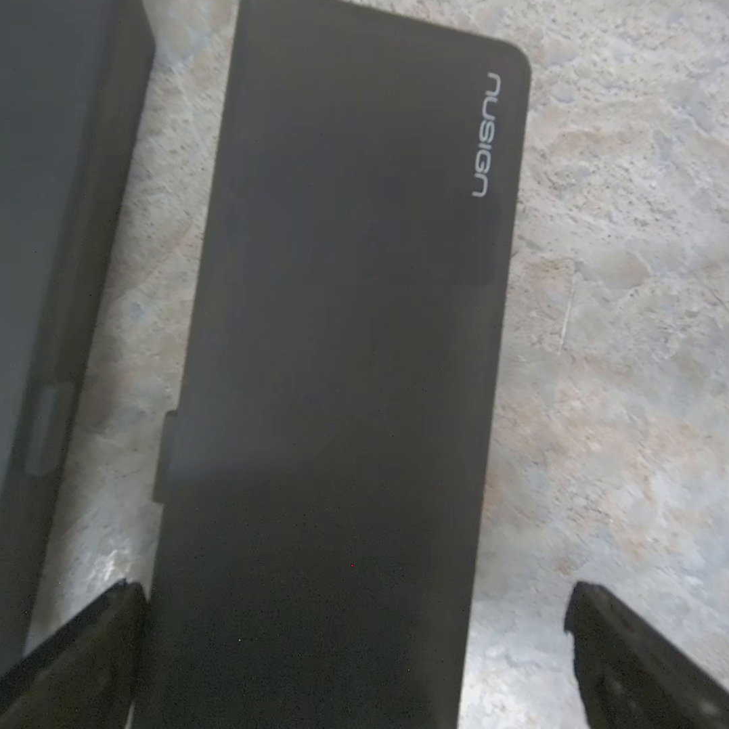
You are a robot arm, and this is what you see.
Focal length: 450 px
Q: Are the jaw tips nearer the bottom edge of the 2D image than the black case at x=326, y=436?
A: Yes
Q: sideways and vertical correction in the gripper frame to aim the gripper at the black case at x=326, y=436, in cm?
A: 0.8 left, then 2.8 up
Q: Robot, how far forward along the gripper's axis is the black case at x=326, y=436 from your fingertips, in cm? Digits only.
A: 1.4
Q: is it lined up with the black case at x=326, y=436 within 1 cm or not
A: No
